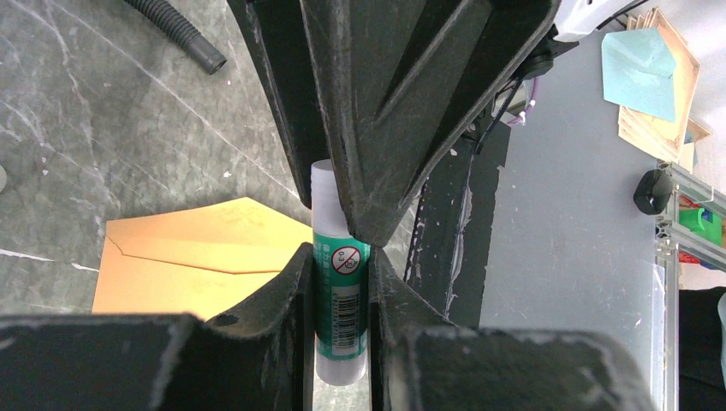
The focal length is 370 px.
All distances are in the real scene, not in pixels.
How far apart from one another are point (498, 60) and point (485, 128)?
436 mm

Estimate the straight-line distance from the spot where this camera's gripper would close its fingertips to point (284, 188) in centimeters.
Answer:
26.0

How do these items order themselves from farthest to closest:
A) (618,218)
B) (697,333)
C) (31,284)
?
(697,333)
(618,218)
(31,284)

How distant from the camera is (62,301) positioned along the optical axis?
0.302 metres

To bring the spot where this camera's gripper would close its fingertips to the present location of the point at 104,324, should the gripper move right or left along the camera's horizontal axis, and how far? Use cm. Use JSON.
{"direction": "left", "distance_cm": 1.9}

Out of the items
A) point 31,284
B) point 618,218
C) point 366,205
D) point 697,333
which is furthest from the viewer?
point 697,333

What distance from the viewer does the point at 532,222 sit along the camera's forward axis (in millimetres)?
541

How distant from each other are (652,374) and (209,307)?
2.342 ft

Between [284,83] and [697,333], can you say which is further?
[697,333]

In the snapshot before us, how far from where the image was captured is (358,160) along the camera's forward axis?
0.091 m

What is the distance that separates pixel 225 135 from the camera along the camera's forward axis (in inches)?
14.80

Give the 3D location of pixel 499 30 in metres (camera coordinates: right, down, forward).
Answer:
(0.036, -0.047, 0.097)

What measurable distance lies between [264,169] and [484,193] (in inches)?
11.67

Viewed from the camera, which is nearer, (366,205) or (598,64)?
(366,205)

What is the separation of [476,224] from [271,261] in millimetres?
273

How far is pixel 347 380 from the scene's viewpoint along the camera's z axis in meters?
0.130

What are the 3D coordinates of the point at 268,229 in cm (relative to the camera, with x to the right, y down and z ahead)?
(-9.1, 2.1, 35.9)

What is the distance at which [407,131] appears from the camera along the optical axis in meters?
0.097

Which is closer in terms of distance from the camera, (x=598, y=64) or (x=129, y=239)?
(x=129, y=239)

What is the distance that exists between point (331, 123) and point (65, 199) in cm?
33.4

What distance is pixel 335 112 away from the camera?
83 millimetres

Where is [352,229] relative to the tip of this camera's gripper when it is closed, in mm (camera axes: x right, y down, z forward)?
(3, -12, -48)

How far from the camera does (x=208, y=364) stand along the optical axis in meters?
0.039

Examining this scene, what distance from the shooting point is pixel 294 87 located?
110 mm

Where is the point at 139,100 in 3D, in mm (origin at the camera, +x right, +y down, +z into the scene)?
(-211, -101, 347)

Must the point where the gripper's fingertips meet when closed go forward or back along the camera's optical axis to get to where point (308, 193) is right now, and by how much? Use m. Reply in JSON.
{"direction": "back", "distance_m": 0.026}
